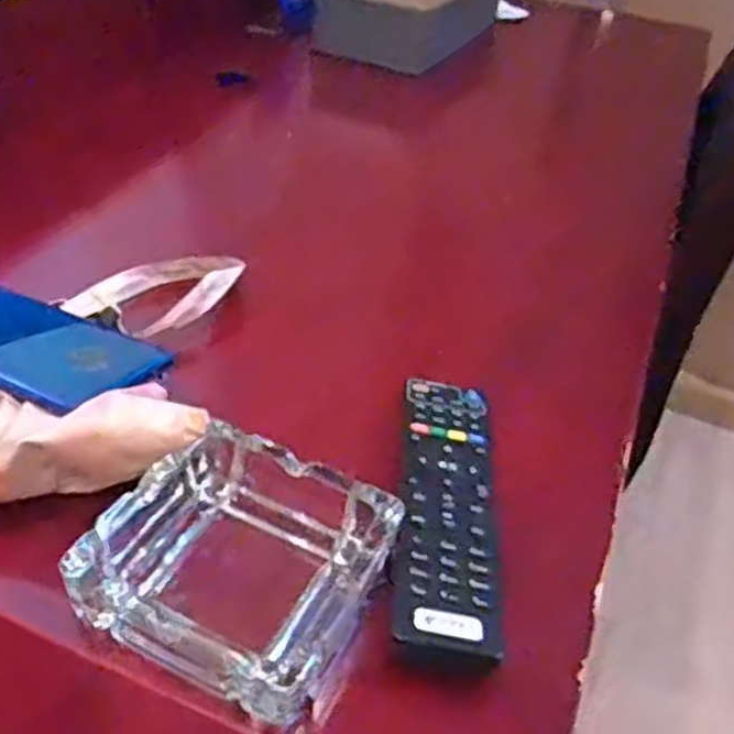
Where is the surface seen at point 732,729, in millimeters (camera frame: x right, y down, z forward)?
(479, 476, 1185)

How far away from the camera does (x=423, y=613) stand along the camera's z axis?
0.34 m

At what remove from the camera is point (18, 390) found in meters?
0.41

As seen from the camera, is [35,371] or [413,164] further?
[413,164]

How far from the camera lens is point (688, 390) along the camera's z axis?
1952mm

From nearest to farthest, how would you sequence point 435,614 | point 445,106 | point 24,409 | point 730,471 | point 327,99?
1. point 435,614
2. point 24,409
3. point 327,99
4. point 445,106
5. point 730,471

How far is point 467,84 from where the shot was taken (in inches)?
43.28

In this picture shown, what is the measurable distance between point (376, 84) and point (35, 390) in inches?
28.15

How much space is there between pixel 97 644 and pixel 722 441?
4.985 ft

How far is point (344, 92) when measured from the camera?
98.7 centimetres

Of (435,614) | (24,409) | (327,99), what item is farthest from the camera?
(327,99)

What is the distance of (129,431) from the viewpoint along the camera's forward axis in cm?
35.0

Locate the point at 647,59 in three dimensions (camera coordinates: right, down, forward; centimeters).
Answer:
(37.7, -41.5, 117.5)

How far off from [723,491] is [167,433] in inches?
60.98

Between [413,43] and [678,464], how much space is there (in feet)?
3.50

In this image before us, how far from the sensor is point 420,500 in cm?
38.9

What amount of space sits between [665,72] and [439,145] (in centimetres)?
32.6

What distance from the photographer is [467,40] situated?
39.97 inches

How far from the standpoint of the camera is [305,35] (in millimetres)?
943

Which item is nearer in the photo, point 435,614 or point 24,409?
point 435,614

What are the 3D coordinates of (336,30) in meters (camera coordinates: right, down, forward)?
(-0.034, -0.372, 0.939)

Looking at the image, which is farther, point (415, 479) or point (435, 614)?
point (415, 479)

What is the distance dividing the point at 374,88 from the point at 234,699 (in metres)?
0.83
